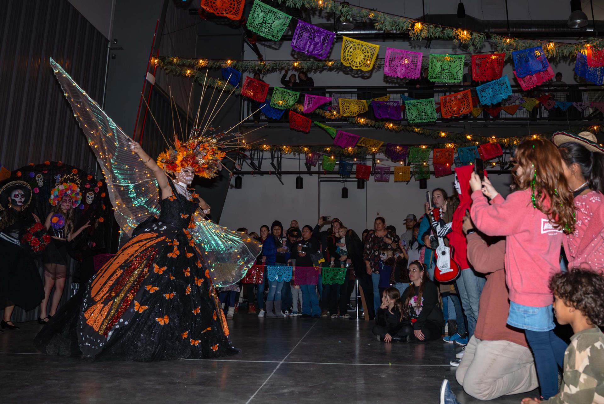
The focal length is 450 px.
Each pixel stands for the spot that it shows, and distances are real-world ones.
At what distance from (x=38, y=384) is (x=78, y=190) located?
353cm

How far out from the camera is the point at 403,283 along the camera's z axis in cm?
639

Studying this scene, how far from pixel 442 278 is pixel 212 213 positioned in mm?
7854

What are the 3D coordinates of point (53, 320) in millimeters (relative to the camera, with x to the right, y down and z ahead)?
(-1959, 934, 3551)

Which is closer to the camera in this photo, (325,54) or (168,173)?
(168,173)

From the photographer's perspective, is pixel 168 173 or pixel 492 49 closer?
pixel 168 173

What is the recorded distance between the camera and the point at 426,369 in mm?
3258

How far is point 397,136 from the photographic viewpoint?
10.7 meters

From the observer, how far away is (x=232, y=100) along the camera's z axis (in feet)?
35.7

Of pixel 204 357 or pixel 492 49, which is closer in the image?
pixel 204 357

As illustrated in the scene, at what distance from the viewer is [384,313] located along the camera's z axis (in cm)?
508

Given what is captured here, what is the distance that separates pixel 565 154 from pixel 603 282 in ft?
2.51

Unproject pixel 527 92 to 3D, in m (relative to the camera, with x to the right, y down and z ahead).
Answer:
(5.36, -2.60, 10.74)

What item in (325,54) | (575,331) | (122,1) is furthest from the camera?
(122,1)

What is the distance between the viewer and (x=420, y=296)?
4.86 metres

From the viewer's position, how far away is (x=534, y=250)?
2133mm

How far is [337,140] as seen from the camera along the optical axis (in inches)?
396

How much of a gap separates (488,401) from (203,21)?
10.9m

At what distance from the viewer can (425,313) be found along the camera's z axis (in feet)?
15.5

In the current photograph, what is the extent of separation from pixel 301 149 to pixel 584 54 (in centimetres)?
667

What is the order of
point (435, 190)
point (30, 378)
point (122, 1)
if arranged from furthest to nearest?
1. point (122, 1)
2. point (435, 190)
3. point (30, 378)

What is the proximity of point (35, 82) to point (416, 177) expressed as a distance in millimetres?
9769

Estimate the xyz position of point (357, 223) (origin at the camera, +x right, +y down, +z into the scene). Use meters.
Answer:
(1.68, 0.65, 13.54)
